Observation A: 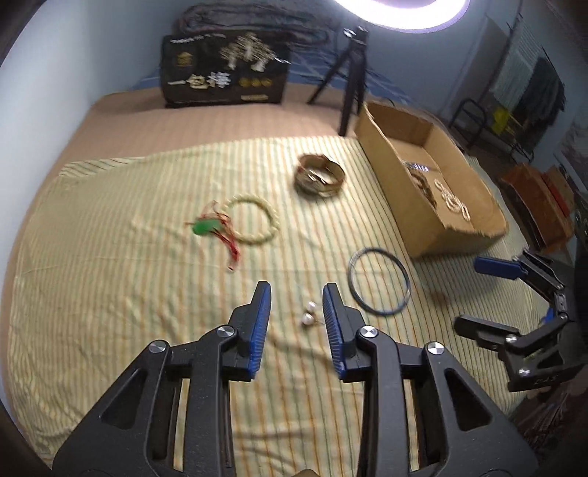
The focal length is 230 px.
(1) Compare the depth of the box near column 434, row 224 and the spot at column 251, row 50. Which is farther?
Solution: the spot at column 251, row 50
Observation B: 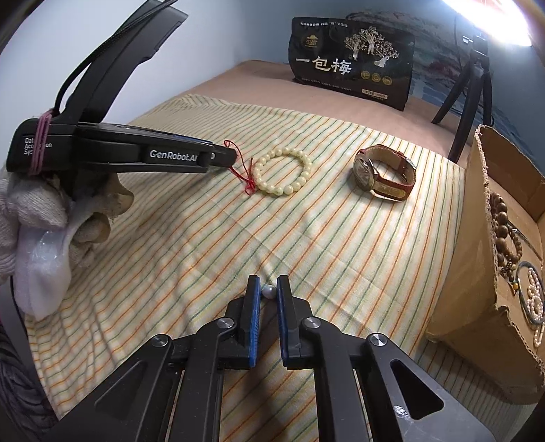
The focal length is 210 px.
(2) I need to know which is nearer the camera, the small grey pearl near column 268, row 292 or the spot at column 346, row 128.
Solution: the small grey pearl near column 268, row 292
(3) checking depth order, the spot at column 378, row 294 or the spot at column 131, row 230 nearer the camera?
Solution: the spot at column 378, row 294
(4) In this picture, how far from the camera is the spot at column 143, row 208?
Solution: about 17.4 cm
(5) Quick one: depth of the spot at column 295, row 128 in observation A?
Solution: about 33.3 cm
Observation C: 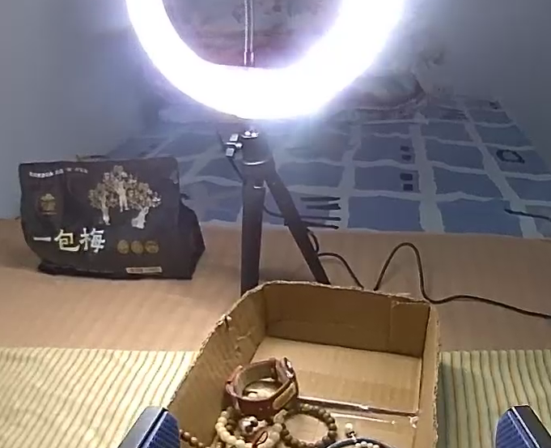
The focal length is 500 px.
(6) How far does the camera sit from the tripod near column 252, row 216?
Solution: about 46.3 cm
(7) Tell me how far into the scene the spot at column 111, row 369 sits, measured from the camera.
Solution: about 44.0 cm
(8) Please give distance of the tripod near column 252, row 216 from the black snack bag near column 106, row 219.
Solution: about 21.0 cm
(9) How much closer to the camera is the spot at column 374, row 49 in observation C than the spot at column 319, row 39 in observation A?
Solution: 43.0 cm
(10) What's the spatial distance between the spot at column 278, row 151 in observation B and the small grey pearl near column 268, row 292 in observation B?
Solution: about 13.9 cm
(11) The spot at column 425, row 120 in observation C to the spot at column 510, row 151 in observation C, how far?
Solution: about 27.0 cm
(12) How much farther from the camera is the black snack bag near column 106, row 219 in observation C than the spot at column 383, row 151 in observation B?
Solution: 39.6 cm
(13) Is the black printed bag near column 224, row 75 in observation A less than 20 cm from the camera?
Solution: no
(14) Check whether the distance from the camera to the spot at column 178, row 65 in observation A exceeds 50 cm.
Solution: no
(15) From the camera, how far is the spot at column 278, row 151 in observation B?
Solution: about 20.3 cm
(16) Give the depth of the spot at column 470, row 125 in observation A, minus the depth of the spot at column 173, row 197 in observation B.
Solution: 145.7 cm
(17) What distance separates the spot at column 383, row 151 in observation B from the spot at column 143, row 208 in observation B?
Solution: about 23.1 cm
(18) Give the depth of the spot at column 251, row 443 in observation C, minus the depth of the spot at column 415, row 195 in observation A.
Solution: 13.9 cm
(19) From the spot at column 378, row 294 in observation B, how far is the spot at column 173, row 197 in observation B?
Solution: about 17.8 cm
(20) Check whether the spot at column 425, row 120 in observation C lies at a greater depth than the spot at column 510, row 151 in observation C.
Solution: yes
